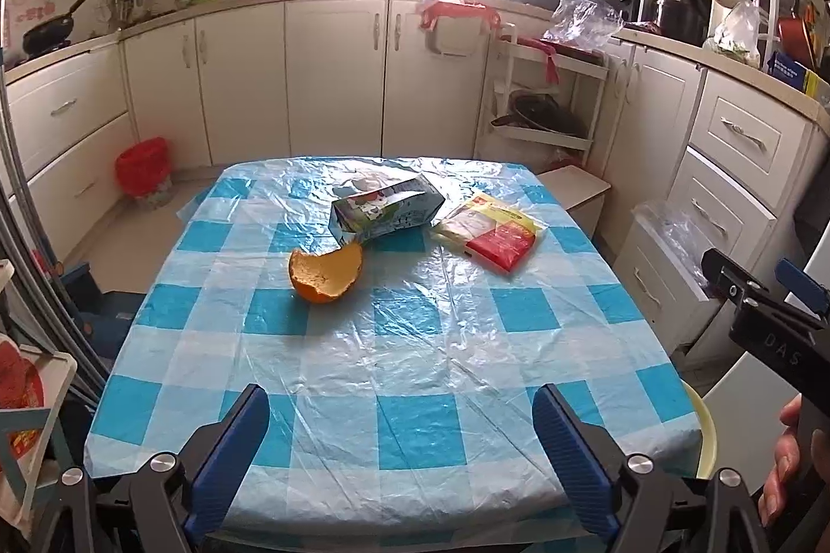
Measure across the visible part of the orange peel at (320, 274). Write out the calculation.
Physical span ≈ 6.2 cm
Edges: (289, 279), (360, 270)
Span in the image = √((360 − 289)² + (279 − 270)²) = 72 px
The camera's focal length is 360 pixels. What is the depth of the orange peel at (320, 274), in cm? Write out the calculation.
Depth = focal length × physical span ÷ span in the image = 360 × 6.2 ÷ 72 = 31.0 cm
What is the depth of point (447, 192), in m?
0.47
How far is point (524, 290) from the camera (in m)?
0.33
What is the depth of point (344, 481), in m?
0.19
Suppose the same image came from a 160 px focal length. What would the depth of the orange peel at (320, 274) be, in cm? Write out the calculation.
Depth = focal length × physical span ÷ span in the image = 160 × 6.2 ÷ 72 = 13.8 cm
